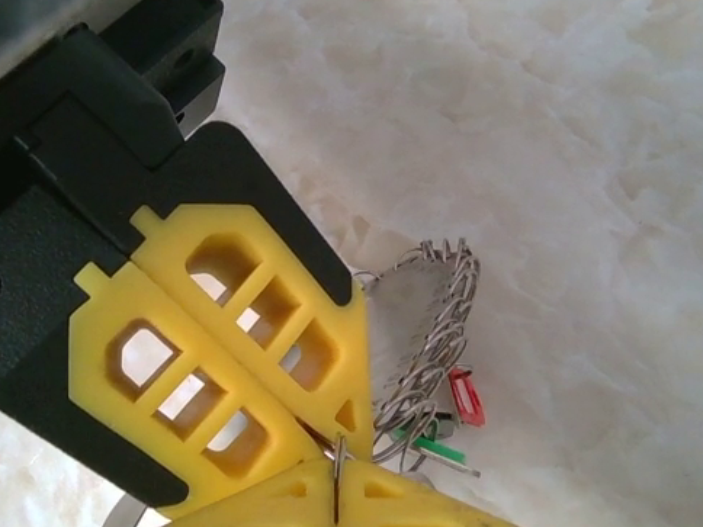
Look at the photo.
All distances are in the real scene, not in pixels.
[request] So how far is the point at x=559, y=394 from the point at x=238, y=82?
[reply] 8.9 inches
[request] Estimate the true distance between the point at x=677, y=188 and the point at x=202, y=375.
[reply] 8.8 inches
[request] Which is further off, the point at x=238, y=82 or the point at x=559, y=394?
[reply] the point at x=238, y=82
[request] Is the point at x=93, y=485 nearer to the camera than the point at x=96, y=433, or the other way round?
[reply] the point at x=96, y=433
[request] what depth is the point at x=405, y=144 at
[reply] 10.9 inches
